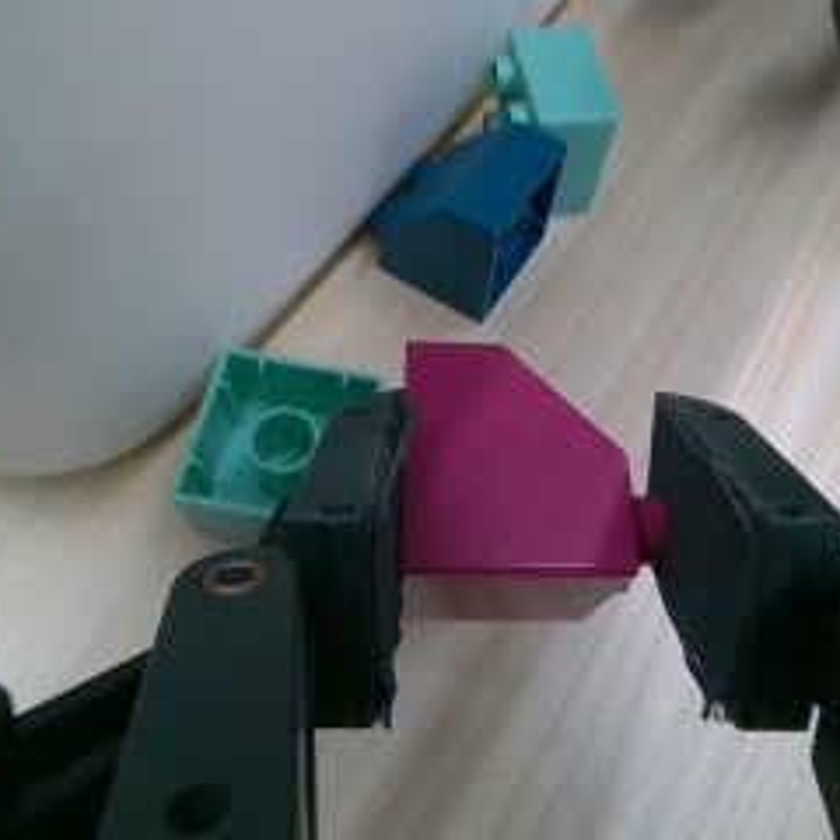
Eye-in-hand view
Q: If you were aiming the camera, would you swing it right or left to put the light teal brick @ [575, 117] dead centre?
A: right
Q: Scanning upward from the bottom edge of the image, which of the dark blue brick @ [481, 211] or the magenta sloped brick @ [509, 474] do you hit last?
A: the dark blue brick
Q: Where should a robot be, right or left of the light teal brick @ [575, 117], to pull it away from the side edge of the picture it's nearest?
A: left
